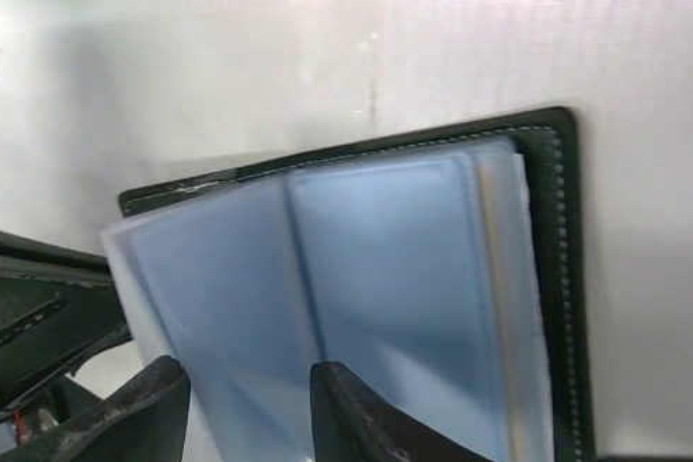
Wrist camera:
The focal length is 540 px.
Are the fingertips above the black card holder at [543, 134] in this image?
no

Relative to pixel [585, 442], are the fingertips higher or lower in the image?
higher

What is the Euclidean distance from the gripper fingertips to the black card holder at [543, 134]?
9.0 centimetres

